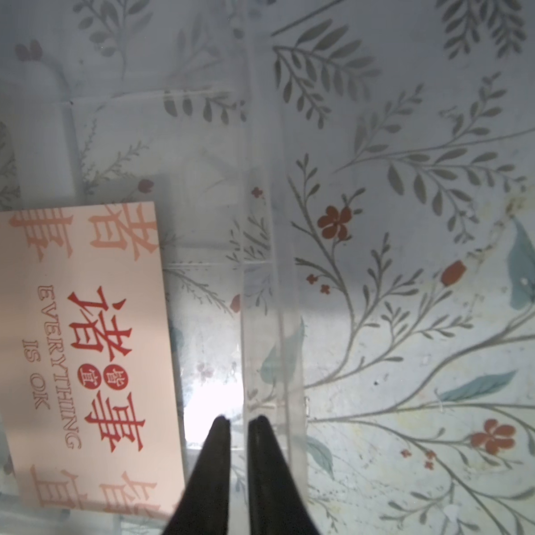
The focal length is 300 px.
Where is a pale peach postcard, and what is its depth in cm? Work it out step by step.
Pixel: (65, 268)
Opposite edges: (56, 208), (89, 510)
Span in pixels = √((89 − 56)² + (510 − 208)²) = 304 px
Real span ≈ 15.4 cm
Distance from the camera = focal length × real span / span in pixels = 300 × 15.4 / 304 = 15.2 cm
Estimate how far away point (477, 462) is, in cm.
12.7
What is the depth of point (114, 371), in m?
0.15
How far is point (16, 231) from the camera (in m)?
0.14
